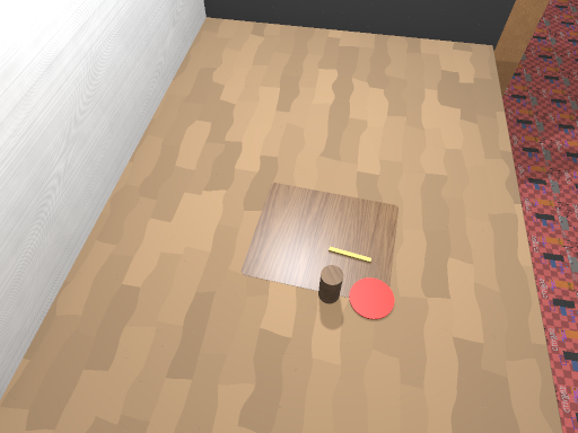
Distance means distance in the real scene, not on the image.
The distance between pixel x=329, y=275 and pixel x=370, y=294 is 114 mm.
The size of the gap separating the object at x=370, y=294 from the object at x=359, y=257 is 36 mm.
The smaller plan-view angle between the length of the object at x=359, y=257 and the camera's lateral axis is 19 deg.
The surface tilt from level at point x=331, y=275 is 0 deg.
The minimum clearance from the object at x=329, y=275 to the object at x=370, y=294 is 19 mm.
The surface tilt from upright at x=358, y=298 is 90 deg.
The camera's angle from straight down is 36 deg.
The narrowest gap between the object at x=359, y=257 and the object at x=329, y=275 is 74 mm.
